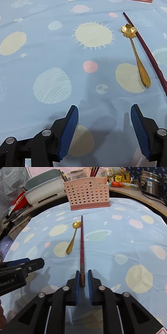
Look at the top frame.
**How far does the camera sit from the spot at pixel <69, 131> in centimetres?**
From the viewpoint of this photo, the spot at pixel <69, 131> is 9.7 centimetres away.

**What's the 3D distance the chopstick near <150, 56> to the spoon near <136, 56> in centimetres?**
Measured point to point, the chopstick near <150, 56> and the spoon near <136, 56> are 2.3 centimetres apart.

**Which is more close to camera, the spot at pixel <132, 53> or the spot at pixel <161, 144>?**
Weighing the spot at pixel <132, 53> against the spot at pixel <161, 144> for camera distance, the nearer is the spot at pixel <161, 144>.

**Figure out whether the chopstick near <150, 56> or the spot at pixel <29, 22> is nearer the camera.**
When the spot at pixel <29, 22> and the chopstick near <150, 56> are compared by distance to the camera, the closer is the chopstick near <150, 56>.

